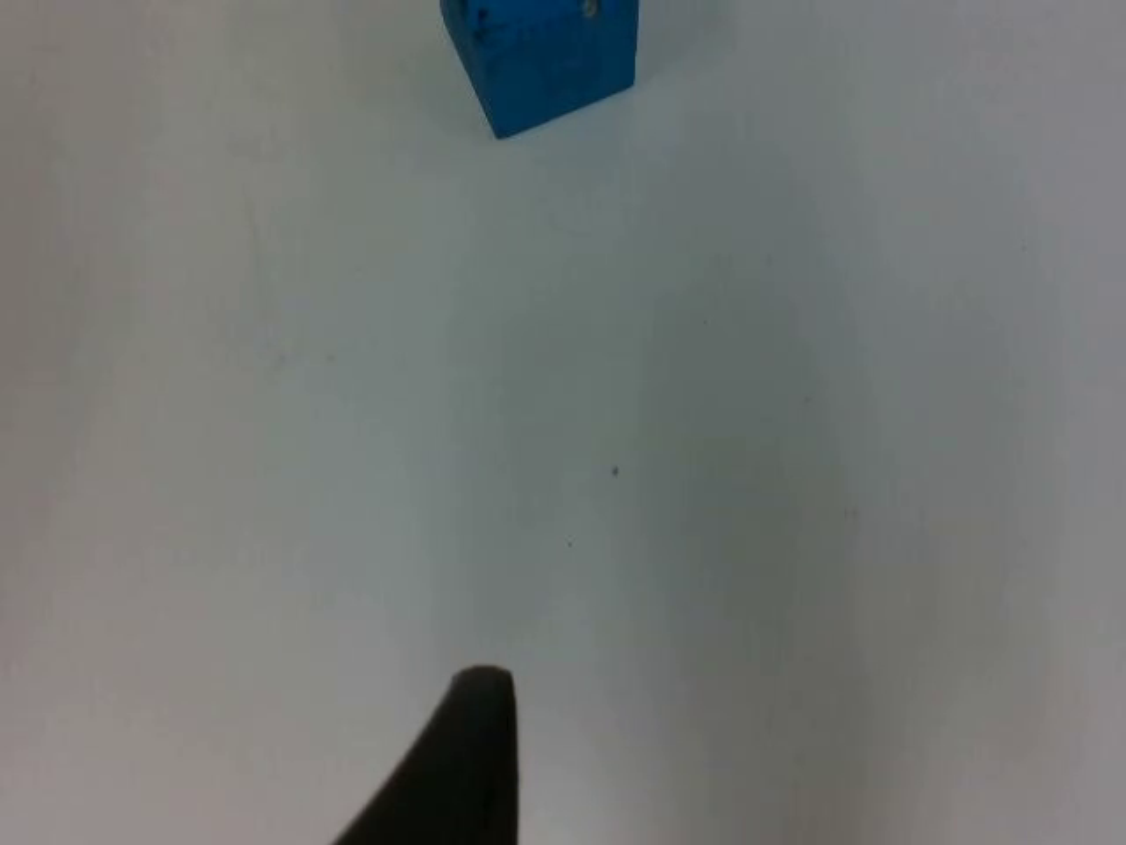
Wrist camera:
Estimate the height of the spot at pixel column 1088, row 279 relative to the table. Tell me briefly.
Its height is 0.0 centimetres.
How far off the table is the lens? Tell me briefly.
The camera is at 32.4 centimetres.
